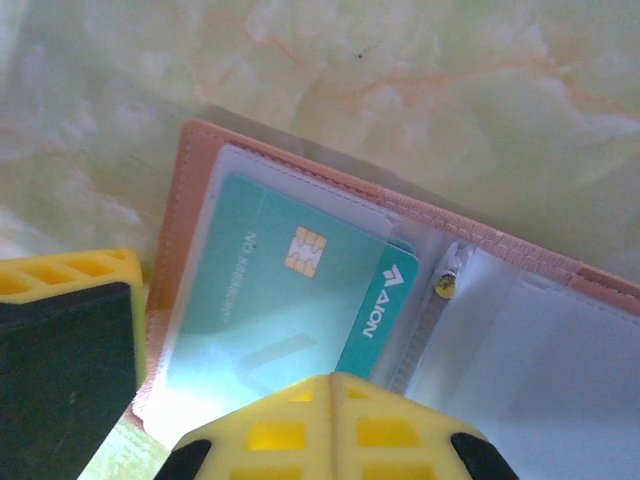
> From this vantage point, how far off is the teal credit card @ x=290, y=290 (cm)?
9.9 cm
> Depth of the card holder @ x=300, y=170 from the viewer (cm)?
9.6 cm
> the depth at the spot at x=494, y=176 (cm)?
8.7 cm
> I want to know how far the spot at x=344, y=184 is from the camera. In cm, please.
9.4 cm
